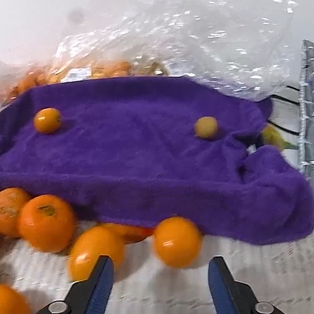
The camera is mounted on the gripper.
i need the depth for the purple towel seen at [125, 158]
In centimetres, please. No need to be exact. Write numbers in words.
Answer: Twenty-three centimetres
I'd like to know the distance between the purple towel seen at [125, 158] and point [135, 197]. In centimetres, please. No need to be exact. Write numbers in words.
Answer: Eight centimetres
Check: the small yellow-green fruit seen at [206, 127] nearer than 50 centimetres to camera?
Answer: Yes
checking depth order, point [32, 122] or point [283, 50] nearer the camera?
Answer: Point [283, 50]
